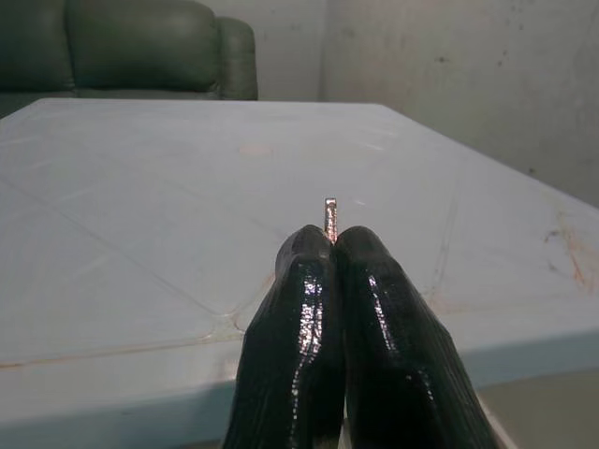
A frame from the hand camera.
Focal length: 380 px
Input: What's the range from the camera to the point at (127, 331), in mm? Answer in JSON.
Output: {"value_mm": 222}
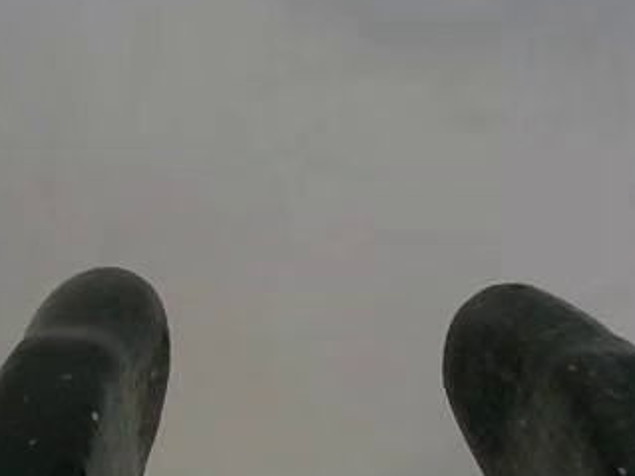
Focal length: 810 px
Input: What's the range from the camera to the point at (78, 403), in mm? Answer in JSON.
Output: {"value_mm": 66}
